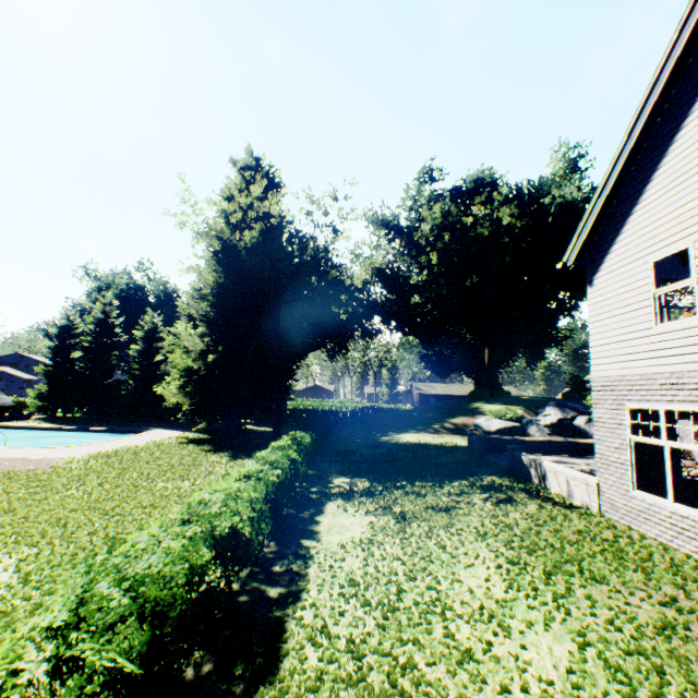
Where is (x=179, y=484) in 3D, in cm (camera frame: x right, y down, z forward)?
(-659, 528, 1357)

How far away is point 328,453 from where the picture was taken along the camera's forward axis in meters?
22.3

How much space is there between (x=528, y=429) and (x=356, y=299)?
101 ft

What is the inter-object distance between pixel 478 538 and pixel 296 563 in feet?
13.6

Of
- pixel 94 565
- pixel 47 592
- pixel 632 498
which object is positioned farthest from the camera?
pixel 632 498

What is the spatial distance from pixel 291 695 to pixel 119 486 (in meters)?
11.9

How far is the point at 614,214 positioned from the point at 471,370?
173 feet

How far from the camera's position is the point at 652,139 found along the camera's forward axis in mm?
7844

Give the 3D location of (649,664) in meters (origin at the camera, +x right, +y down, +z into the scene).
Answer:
(3.52, 3.70, 4.09)

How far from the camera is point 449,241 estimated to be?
141ft

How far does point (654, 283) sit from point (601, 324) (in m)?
1.77

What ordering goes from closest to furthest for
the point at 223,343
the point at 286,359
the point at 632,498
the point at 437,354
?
the point at 632,498
the point at 223,343
the point at 286,359
the point at 437,354

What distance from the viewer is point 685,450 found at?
14.6 meters

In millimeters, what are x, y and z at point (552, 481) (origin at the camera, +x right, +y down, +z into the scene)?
(6470, 4215, 11102)

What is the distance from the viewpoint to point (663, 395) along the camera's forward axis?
289 inches

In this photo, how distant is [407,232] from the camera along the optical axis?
45125 millimetres

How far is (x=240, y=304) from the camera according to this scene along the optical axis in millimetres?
27000

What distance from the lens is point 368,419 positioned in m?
44.4

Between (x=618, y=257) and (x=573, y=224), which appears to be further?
(x=573, y=224)

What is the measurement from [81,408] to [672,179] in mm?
51488

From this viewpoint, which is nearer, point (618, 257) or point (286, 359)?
point (618, 257)

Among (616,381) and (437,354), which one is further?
(437,354)

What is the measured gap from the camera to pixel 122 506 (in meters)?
11.0
